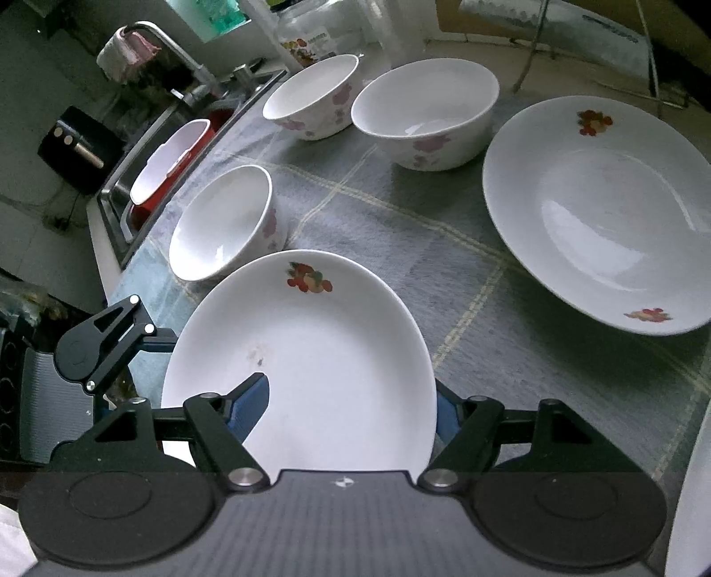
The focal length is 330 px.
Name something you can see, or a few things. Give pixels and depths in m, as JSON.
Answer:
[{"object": "larger plate", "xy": [600, 213], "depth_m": 0.156}]

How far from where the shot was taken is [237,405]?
0.099m

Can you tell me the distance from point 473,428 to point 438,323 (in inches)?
4.47

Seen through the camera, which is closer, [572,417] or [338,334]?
[572,417]

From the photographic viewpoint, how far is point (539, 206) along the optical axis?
0.572 feet

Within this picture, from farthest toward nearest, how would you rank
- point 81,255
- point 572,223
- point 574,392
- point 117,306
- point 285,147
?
point 81,255 → point 285,147 → point 117,306 → point 572,223 → point 574,392

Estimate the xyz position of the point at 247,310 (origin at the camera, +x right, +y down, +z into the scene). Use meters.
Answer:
(-0.057, 0.004, 0.186)

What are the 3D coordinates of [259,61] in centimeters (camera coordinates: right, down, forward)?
(-18.0, -50.9, 54.3)

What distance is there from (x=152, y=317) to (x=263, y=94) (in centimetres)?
38.8

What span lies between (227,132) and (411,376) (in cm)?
46.5

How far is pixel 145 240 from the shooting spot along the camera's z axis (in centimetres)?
40.4

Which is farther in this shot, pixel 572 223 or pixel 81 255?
pixel 81 255

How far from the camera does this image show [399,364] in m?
0.139

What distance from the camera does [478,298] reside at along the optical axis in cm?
17.9

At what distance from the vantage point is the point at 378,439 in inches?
5.35

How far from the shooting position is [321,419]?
0.518 feet

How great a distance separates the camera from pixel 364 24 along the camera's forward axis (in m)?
0.325

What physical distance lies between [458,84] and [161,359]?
0.356 metres
